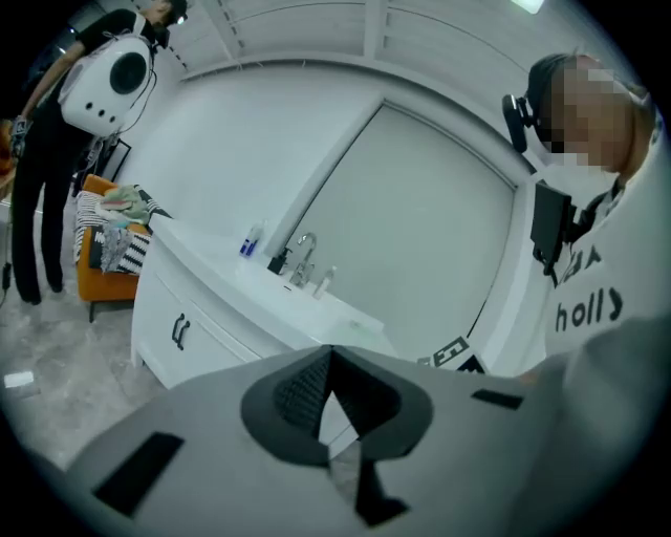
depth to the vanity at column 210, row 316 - 37 centimetres
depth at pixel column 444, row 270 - 100 centimetres
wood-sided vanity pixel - no wood-sided vanity visible
